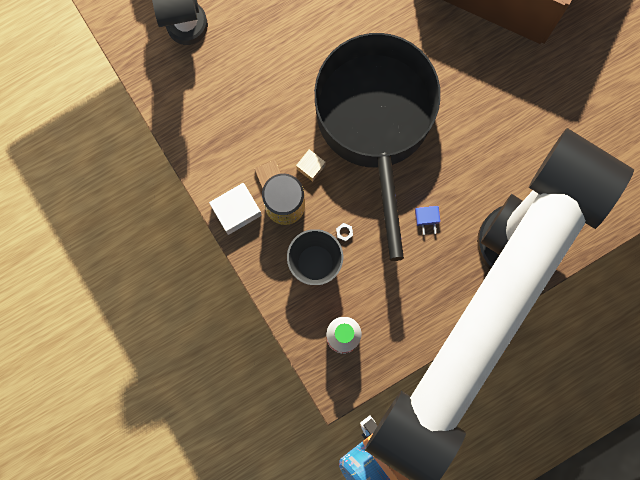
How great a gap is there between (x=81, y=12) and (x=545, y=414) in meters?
1.260

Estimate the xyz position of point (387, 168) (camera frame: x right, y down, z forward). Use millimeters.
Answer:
(106, -112, 1970)

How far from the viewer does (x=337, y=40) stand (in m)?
2.117

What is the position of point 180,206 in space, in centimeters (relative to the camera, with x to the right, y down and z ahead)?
(-29.8, -7.2, 269.1)

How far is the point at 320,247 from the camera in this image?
207.1cm

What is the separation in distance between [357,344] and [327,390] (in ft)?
0.412

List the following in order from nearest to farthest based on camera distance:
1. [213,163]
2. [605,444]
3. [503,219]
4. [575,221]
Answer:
[575,221] → [503,219] → [213,163] → [605,444]

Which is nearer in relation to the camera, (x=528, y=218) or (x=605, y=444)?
(x=528, y=218)

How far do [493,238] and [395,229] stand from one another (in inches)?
6.02

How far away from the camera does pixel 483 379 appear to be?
5.378ft

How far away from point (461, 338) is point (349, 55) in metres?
0.638

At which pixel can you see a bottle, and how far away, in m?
[343, 335], 1.927 m

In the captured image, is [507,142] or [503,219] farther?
[507,142]

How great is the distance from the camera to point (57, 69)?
2727 millimetres

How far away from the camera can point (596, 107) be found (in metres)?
2.102

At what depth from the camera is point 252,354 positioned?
2.653 metres

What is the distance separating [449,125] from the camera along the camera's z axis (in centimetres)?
209.9

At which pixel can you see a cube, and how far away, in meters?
[310,165], 2.056 meters

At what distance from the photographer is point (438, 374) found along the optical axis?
64.36 inches
